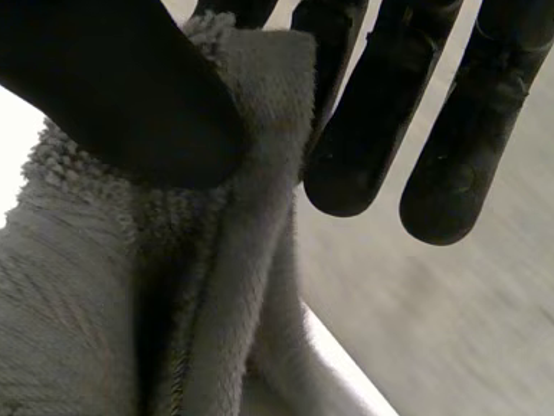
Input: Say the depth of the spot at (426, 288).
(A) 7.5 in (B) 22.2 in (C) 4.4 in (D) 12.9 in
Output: B
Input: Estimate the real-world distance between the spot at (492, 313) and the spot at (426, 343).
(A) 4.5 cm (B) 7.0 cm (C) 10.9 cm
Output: B
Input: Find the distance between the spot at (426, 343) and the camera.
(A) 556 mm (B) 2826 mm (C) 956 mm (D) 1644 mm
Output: A
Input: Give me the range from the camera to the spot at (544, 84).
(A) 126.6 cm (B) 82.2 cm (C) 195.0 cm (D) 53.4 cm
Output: D
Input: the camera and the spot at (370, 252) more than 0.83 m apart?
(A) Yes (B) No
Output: B
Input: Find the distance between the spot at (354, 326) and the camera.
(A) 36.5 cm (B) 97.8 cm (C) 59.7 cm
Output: C
